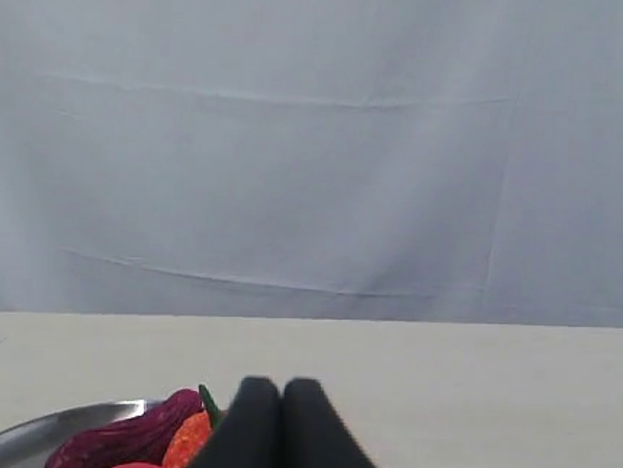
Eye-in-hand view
The surface at (427,69) from the surface at (129,162), distance in inches? Answer: 16.3 inches.
The surface at (615,337) from the surface at (607,333), distance in inches? Answer: 0.3 inches.
The surface at (122,198) from the surface at (99,130), distance in inches? Answer: 3.9 inches.
closest to cam between the surface at (317,259) and the surface at (607,333)? Answer: The surface at (607,333).
